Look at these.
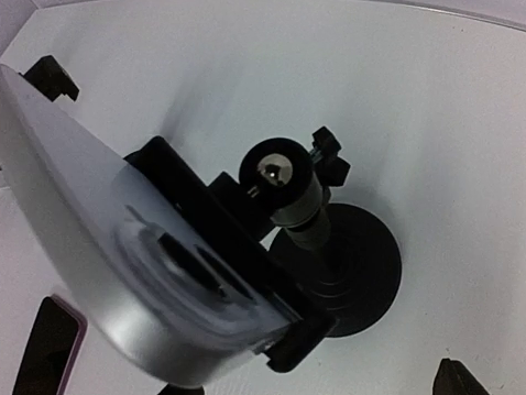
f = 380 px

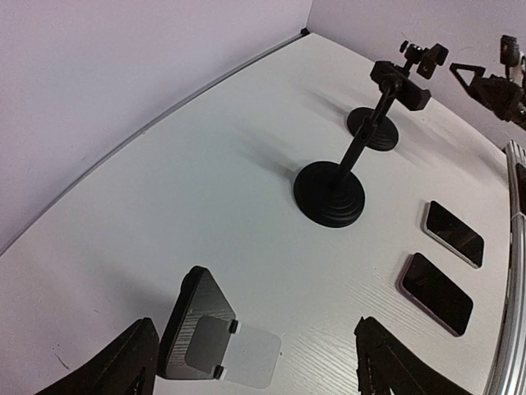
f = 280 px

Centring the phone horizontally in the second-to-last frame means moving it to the right.
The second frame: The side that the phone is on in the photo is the right.
